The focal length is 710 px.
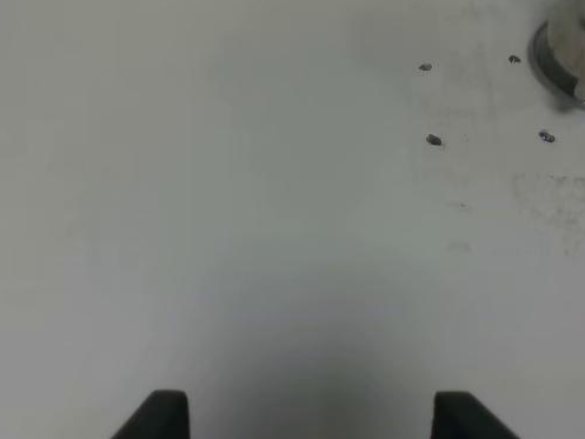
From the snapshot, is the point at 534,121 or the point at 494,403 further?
the point at 534,121

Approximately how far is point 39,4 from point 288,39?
0.554 feet

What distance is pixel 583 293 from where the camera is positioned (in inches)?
15.01

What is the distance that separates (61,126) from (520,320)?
0.927 ft

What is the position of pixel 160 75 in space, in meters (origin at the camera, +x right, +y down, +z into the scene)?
(-0.083, -0.090, 0.455)

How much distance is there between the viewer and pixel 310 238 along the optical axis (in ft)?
1.288

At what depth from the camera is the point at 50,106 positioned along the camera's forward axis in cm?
43.6

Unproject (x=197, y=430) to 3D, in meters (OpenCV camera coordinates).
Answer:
(-0.044, 0.098, 0.330)

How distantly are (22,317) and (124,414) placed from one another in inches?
2.94

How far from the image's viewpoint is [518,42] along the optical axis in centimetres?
48.8

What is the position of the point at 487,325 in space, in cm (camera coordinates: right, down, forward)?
(10.1, 5.5, 36.8)

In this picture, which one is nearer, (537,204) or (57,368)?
(57,368)

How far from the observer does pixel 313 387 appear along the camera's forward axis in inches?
13.55

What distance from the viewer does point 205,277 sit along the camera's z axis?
375 millimetres

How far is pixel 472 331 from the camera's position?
1.200ft

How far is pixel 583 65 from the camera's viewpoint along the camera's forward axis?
427mm

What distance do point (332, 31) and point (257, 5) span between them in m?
0.056

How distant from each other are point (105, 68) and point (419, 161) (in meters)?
0.205

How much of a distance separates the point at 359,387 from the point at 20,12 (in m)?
0.334

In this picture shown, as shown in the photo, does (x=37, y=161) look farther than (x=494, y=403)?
Yes

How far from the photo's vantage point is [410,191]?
0.414m
